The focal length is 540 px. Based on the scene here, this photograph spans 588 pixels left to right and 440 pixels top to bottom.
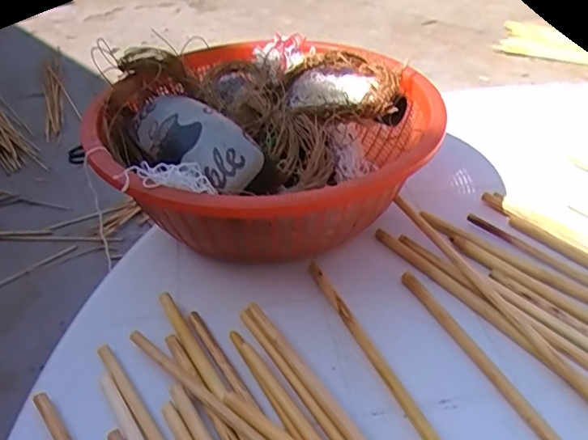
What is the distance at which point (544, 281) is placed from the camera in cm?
37.7

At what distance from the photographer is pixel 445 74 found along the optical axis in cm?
187.1

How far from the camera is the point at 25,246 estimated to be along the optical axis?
5.384 feet

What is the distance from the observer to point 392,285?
0.39m

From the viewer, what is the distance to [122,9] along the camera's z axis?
1.42 m

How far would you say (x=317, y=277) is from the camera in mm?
385

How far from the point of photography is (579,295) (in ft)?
1.21

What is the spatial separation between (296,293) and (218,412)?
113 millimetres

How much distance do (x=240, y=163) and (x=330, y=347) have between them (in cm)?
12.9

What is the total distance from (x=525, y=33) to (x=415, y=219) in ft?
6.29

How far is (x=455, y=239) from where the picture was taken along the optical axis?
408 mm

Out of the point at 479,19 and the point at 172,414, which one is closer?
the point at 172,414

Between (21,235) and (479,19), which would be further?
(479,19)

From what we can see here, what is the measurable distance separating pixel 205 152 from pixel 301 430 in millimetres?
172

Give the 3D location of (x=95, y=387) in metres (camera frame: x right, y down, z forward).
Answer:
(-0.122, 0.102, 0.331)

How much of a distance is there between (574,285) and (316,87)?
0.24m

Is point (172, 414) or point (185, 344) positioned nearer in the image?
point (172, 414)

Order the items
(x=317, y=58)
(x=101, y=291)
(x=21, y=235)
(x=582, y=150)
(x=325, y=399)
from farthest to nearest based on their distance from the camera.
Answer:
(x=21, y=235) → (x=582, y=150) → (x=317, y=58) → (x=101, y=291) → (x=325, y=399)

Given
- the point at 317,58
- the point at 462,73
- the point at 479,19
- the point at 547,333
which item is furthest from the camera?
the point at 479,19

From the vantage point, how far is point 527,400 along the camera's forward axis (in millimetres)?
310

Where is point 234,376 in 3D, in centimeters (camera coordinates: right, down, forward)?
(-3.5, 9.3, 32.2)

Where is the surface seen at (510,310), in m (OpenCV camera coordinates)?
(0.139, 0.058, 0.348)

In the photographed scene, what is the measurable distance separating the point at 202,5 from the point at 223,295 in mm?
1714
